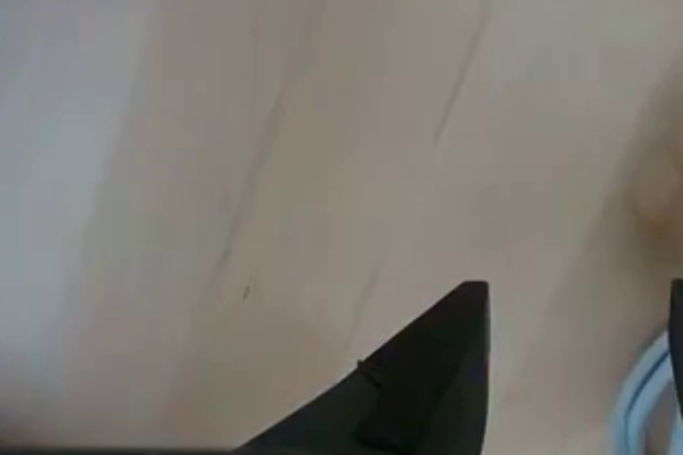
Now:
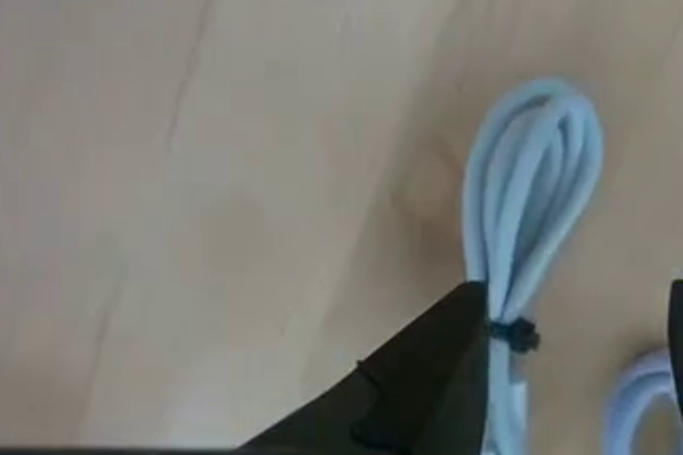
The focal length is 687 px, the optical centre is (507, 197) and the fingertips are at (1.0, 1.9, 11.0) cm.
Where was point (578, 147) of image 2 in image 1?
out of view
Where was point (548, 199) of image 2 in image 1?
out of view
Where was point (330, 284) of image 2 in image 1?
[562, 269]
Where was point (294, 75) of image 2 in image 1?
[546, 87]
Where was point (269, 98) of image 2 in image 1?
[523, 107]
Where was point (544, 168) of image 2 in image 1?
out of view
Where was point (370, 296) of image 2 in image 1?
[597, 283]
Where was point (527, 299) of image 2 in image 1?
out of view
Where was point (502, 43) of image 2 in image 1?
out of view
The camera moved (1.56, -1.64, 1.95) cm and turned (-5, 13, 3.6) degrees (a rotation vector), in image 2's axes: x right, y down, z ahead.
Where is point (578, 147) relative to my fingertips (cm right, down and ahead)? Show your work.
In image 1: out of view, so can't triangulate
Depth by eye ≈ 14.7 cm
Right of the camera = (x - centre x) × depth / focal length = (578 - 507) × 14.7 / 687 = 1.5 cm
Down from the camera = (y - centre y) × depth / focal length = (147 - 197) × 14.7 / 687 = -1.1 cm
Offset = (right, down, depth) - fingertips = (1.5, -1.1, 14.7) - (1.0, 1.9, 11.0) = (0.5, -3.0, 3.7) cm
Between the fingers? no
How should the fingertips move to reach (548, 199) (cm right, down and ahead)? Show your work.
In image 1: out of view, so can't triangulate
Depth by eye ≈ 14.8 cm
Right of the camera = (x - centre x) × depth / focal length = (548 - 507) × 14.8 / 687 = 0.9 cm
Down from the camera = (y - centre y) × depth / focal length = (199 - 197) × 14.8 / 687 = 0.0 cm
Offset = (right, down, depth) - fingertips = (0.9, 0.0, 14.8) - (1.0, 1.9, 11.0) = (-0.1, -1.9, 3.8) cm
Between the fingers? no
